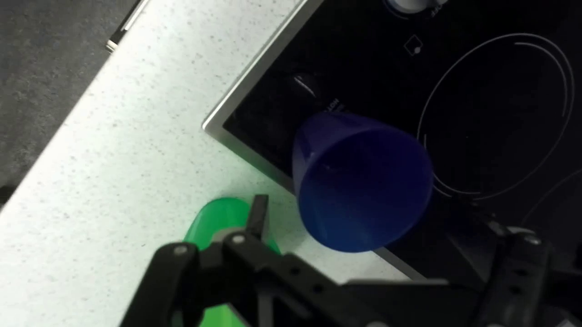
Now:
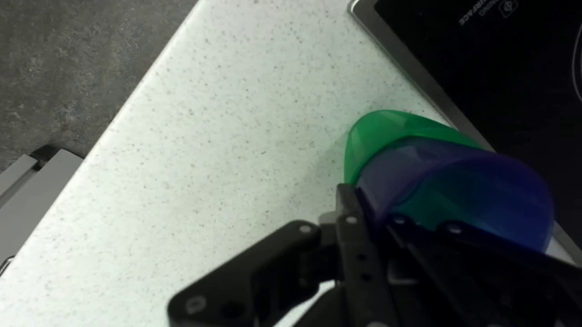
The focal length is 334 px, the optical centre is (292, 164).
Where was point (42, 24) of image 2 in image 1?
[0, 69]
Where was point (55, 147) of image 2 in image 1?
[14, 187]
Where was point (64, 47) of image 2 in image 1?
[23, 90]
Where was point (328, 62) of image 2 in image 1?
[192, 168]
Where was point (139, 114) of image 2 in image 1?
[15, 220]
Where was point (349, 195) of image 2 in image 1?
on the gripper
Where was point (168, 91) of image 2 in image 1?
[41, 200]
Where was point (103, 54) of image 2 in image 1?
[63, 96]
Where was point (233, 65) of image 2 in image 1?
[101, 176]
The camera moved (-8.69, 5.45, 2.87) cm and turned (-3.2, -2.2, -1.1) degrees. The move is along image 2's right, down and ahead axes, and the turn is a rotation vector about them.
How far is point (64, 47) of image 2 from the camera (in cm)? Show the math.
Same point in image 1: (23, 90)
Lens distortion: small
Without the rotation = (23, 90) rotated by (3.2, 2.2, 1.1) degrees = (42, 68)
Shift in x = 42 - 64 = -22 px
Pixels from centre = 42 - 292 = -250 px
Depth = (focal length * move right - pixels from centre * move ahead) / shift = (334 * (-8.69) - (-250) * 2.87) / (-22) = (-2902.46 - (-717.5)) / (-22) = -2184.96 / (-22) = 99.3 cm
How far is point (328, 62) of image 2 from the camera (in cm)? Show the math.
Same point in image 1: (192, 168)
Lens distortion: small
Without the rotation = (192, 168) rotated by (3.2, 2.2, 1.1) degrees = (206, 148)
Shift in x = 206 - 328 = -122 px
Pixels from centre = 206 - 292 = -86 px
Depth = (focal length * move right - pixels from centre * move ahead) / shift = (334 * (-8.69) - (-86) * 2.87) / (-122) = (-2902.46 - (-246.82)) / (-122) = -2655.64 / (-122) = 21.8 cm
